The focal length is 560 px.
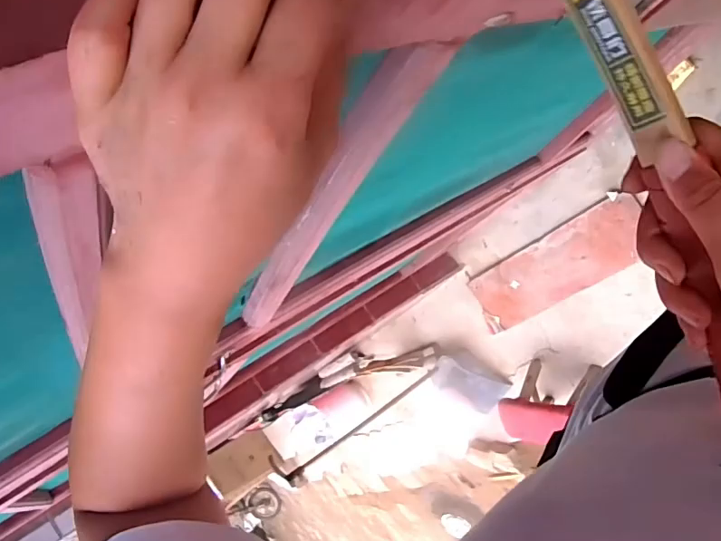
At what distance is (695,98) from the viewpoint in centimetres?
106.6

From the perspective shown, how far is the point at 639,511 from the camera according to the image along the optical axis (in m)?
0.196

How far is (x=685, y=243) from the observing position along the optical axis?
199mm

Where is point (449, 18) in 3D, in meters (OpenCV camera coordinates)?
(0.042, -0.130, 0.264)

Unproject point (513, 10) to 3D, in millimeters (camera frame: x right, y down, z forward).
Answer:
(88, -157, 299)

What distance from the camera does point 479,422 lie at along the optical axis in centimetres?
207.4

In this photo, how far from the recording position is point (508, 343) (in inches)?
74.31

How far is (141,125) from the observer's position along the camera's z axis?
15.0cm

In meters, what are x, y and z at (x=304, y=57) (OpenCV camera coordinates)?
(-0.018, -0.061, 0.151)

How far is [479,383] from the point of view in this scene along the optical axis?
2.067m

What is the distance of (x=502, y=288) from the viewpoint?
1.801m

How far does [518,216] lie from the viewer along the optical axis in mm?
1632
